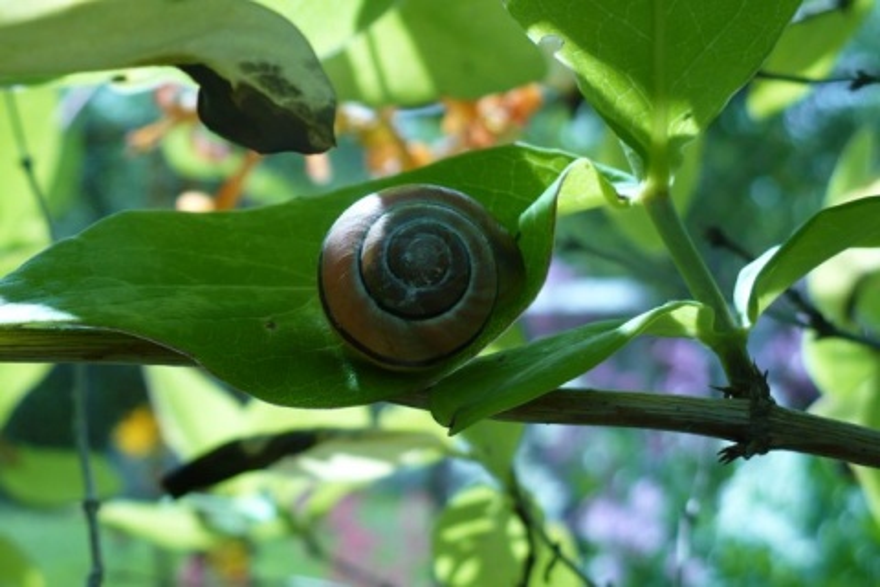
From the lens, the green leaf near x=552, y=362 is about 18.9 cm away.
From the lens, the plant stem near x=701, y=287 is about 20.6 cm away.
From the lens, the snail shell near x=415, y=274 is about 20.3 cm away.
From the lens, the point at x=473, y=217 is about 20.0 cm away.
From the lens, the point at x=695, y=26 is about 20.5 cm away.
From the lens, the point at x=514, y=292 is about 20.3 cm away.
